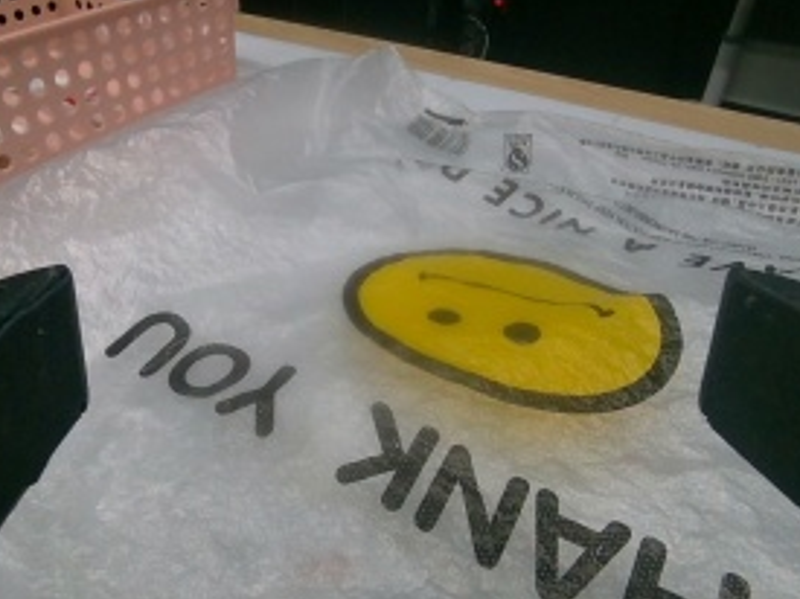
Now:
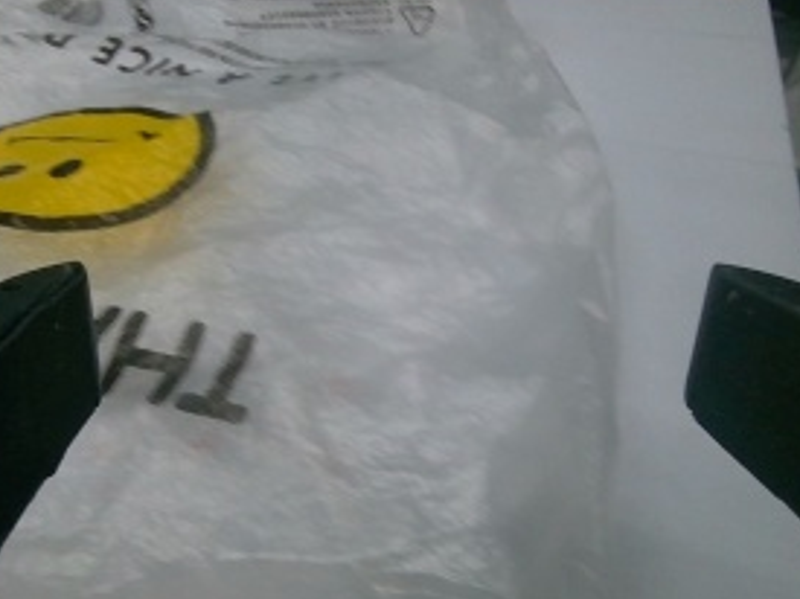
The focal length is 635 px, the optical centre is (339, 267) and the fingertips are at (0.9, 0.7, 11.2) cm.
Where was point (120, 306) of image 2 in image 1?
[626, 524]
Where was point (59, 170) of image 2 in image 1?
[510, 331]
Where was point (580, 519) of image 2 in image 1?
out of view
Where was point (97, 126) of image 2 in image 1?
[515, 279]
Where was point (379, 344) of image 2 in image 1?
out of view
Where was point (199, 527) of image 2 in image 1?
out of view
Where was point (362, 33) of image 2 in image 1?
[776, 220]
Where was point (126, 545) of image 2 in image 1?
out of view
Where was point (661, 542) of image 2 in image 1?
out of view
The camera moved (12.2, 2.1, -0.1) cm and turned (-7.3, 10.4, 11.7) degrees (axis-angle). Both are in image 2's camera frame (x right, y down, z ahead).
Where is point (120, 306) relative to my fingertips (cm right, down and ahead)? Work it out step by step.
In image 1: (626, 524)
Lens distortion: small
With the camera's turn undone = (626, 524) rotated by (7.3, -10.4, -11.7) degrees = (522, 376)
Parallax in x = 522 - 120 = 402 px
Pixels from centre = 522 - 339 = 183 px
Depth = (focal length · move right - pixels from centre · move ahead) / parallax = (635 · 12.2 - 183 · (-0.1)) / 402 = (7747 - (-18.3)) / 402 = 7765.3 / 402 = 19.3 cm
Right of the camera = (x - centre x) · depth / focal length = (120 - 339) · 19.3 / 635 = -6.7 cm
Down from the camera = (y - centre y) · depth / focal length = (306 - 267) · 19.3 / 635 = 1.2 cm
Offset = (right, down, depth) - fingertips = (-6.7, 1.2, 19.3) - (0.9, 0.7, 11.2) = (-7.6, 0.5, 8.1) cm
Is that point where the fingertips would close? no
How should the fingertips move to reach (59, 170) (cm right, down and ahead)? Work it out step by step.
In image 1: (510, 331)
Lens distortion: small
With the camera's turn undone = (510, 331) rotated by (7.3, -10.4, -11.7) degrees = (392, 226)
Parallax in x = 392 - 59 = 333 px
Pixels from centre = 392 - 339 = 53 px
Depth = (focal length · move right - pixels from centre · move ahead) / parallax = (635 · 12.2 - 53 · (-0.1)) / 333 = (7747 - (-5.3)) / 333 = 7752.3 / 333 = 23.3 cm
Right of the camera = (x - centre x) · depth / focal length = (59 - 339) · 23.3 / 635 = -10.3 cm
Down from the camera = (y - centre y) · depth / focal length = (170 - 267) · 23.3 / 635 = -3.6 cm
Offset = (right, down, depth) - fingertips = (-10.3, -3.6, 23.3) - (0.9, 0.7, 11.2) = (-11.2, -4.3, 12.1) cm
Is that point where the fingertips would close? no
